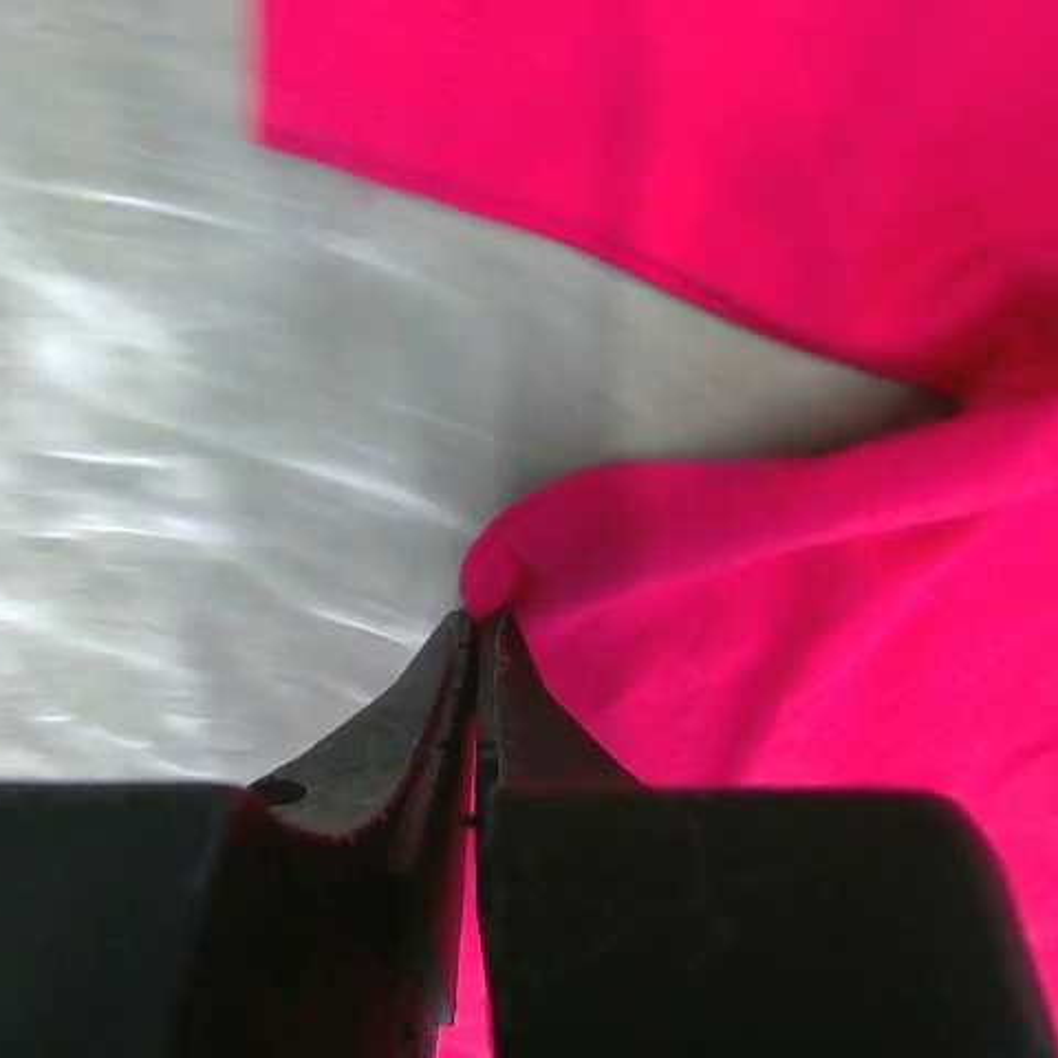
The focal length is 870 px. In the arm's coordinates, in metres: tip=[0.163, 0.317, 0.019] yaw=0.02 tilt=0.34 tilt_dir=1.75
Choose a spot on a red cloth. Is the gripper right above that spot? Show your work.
Red cloth: at (942, 192)
Spot straight below the gripper: (482, 614)
Offset right in the image ≈ 0.062 m
Offset up in the image ≈ 0.072 m
Image right, in the arm's axes = (cos(yaw), sin(yaw)) = (cos(0.02), sin(0.02)) = (1.000, 0.020)
Image up, in the arm's axes = (-sin(yaw), cos(yaw)) = (-0.020, 1.000)
Move = offset right × image right + offset up × image up = 0.062 × (1.000, 0.020) + 0.072 × (-0.020, 1.000) = (0.061, 0.073) m
Goal = tip + move = (0.163, 0.317) + (0.061, 0.073) = (0.224, 0.390) m
Distance to move = √(0.061² + 0.073²) = 0.095 m
Lined up (within 0.02 m)? 0.095 ≥ 0.02, so no
